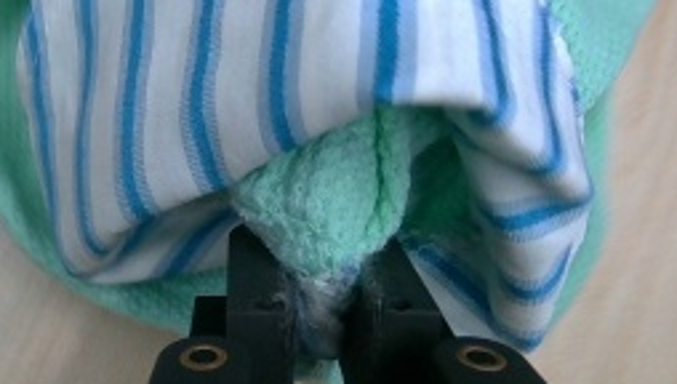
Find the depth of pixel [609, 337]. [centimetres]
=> 15.8 cm.
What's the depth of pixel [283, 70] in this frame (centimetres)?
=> 7.4 cm.
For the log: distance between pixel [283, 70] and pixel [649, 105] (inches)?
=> 5.5 in.
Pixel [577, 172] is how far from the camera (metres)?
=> 0.087 m.
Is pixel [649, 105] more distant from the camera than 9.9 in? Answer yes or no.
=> No.
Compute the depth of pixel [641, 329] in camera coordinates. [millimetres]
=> 161 mm.
